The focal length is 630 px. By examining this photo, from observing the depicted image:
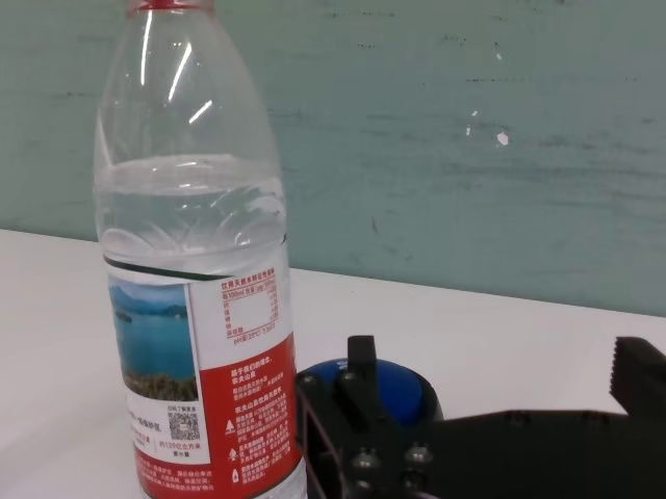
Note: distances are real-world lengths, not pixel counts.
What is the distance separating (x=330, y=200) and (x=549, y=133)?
0.190m

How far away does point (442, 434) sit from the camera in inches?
4.56

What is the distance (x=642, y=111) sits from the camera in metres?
0.421

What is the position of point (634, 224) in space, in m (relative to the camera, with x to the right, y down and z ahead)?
(0.204, -0.024, 0.445)

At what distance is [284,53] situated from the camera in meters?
0.526

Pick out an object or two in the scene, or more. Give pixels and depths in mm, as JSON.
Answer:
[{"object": "bottle", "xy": [193, 261], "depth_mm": 196}, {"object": "button", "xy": [394, 384], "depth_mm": 302}]

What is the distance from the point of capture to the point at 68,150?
2.215ft

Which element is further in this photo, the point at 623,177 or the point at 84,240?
the point at 84,240

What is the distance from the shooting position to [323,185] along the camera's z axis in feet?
1.798

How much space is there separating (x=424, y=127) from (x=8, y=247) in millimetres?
479

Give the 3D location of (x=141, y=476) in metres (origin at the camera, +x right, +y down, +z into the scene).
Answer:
(-0.074, 0.081, 0.234)

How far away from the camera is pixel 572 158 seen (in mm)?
449

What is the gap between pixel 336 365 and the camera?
313 mm

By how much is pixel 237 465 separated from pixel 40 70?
22.94 inches

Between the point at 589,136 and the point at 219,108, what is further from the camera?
the point at 589,136

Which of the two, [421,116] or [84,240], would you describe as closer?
[421,116]

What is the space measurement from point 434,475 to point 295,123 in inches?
18.33

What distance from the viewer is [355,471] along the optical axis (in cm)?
10.5
